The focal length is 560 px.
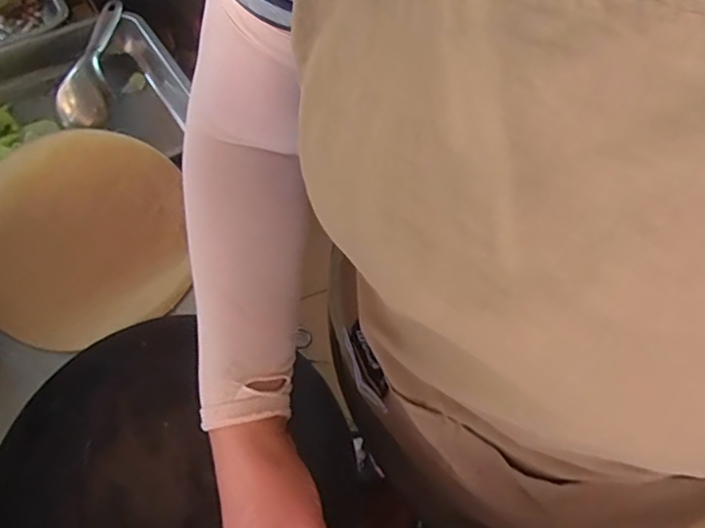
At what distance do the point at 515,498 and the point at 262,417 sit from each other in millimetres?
173

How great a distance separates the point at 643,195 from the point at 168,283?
0.465 metres

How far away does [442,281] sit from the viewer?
0.733 ft

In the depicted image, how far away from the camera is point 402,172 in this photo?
0.723 feet

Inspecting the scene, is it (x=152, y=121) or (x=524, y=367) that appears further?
(x=152, y=121)

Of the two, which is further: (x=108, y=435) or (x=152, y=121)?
(x=152, y=121)

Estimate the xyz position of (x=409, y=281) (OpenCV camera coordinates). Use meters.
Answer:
(0.024, 0.007, 0.237)

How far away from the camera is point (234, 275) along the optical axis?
36.3 centimetres

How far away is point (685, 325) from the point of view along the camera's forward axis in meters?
0.170

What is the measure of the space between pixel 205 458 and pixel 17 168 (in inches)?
13.06

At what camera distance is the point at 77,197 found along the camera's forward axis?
54.5cm

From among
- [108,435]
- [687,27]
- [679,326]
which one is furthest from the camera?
[108,435]

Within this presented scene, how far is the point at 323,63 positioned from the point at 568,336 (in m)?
0.135

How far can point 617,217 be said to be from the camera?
0.551 feet

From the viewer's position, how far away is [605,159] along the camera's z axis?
0.164 m

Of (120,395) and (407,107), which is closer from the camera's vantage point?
(407,107)

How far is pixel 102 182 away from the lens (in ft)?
1.834

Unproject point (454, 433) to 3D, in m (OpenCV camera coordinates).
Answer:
(0.062, 0.103, 0.354)

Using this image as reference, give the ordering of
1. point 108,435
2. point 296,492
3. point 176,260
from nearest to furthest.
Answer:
point 296,492, point 108,435, point 176,260

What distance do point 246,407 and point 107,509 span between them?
19.0 centimetres

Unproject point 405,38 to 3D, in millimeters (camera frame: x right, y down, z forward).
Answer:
(19, -80, 197)

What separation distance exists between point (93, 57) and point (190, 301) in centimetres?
35.2

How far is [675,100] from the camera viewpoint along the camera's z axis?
14.9 centimetres
